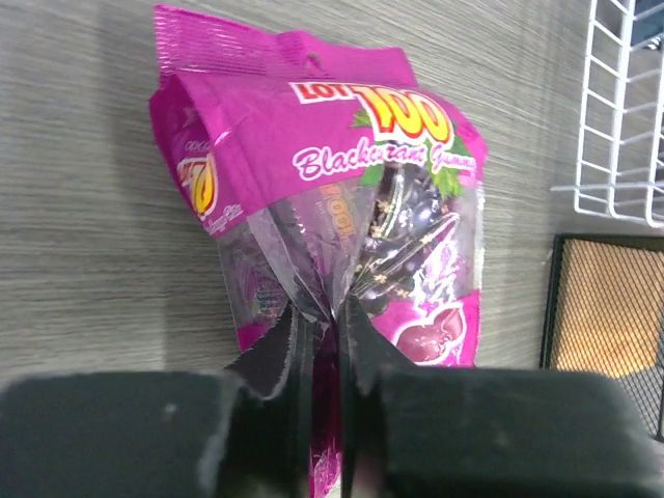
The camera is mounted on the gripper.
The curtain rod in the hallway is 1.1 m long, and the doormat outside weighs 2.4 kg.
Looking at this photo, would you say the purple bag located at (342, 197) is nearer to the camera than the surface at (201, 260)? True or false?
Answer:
true
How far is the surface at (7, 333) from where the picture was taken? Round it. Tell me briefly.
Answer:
It's about 15 cm away.
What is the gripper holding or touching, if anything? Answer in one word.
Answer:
Bag
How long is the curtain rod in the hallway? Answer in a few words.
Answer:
1.1 m
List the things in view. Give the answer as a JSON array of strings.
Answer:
["purple candy bag", "black gripper", "white wire basket", "black mesh container", "grey wood-grain surface"]
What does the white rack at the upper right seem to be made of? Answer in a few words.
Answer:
White-coated metal wire
